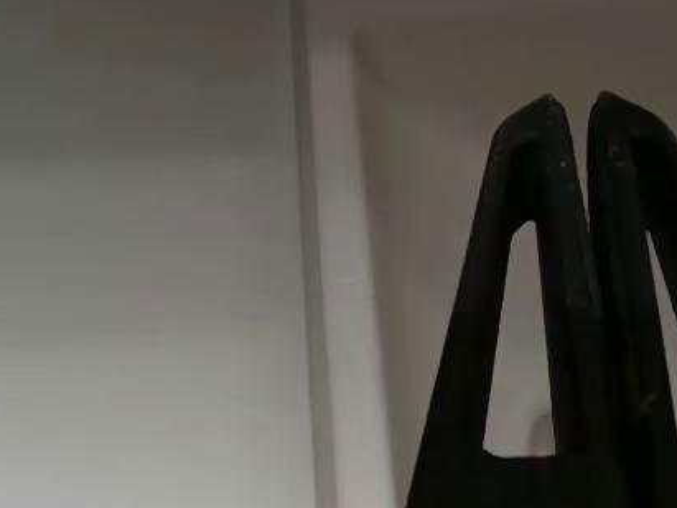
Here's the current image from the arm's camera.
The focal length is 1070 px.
What's the as-the-crow-flies distance from the point at (x=322, y=319) to the point at (x=137, y=449)? [inches]
3.3
Estimate the true distance between the point at (x=98, y=324) and the point at (x=340, y=279). [inches]
4.1
distance from camera to the point at (x=137, y=449)? [inches]
14.3
Is the point at (x=340, y=279) more in the foreground than the point at (x=389, y=50)? True or false?
True
how much behind the point at (x=98, y=324) is the point at (x=102, y=38)
[inches]
2.9
Compute the depth of the point at (x=322, y=319) in camera coordinates. [inches]
12.8
How much distance separates the camera from the point at (x=112, y=43)? [inches]
18.1
